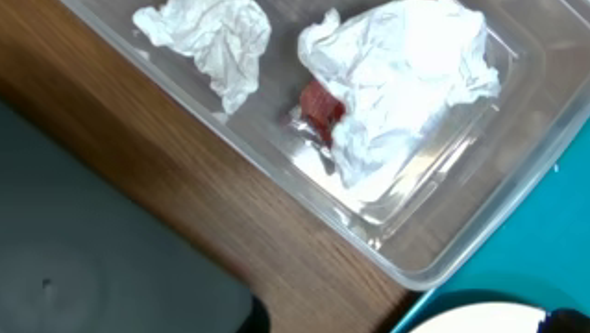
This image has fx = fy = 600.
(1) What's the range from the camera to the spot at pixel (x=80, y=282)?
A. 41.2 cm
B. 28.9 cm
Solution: A.
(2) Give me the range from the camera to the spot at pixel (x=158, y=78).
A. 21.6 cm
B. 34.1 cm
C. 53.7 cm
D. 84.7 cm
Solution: B.
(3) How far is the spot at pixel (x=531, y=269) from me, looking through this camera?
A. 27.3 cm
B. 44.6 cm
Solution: B.
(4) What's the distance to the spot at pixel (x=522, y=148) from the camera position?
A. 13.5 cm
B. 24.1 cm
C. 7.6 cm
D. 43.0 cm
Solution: D.
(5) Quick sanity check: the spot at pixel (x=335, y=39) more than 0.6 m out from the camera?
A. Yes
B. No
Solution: B.
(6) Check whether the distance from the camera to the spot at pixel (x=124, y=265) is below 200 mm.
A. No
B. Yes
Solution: A.
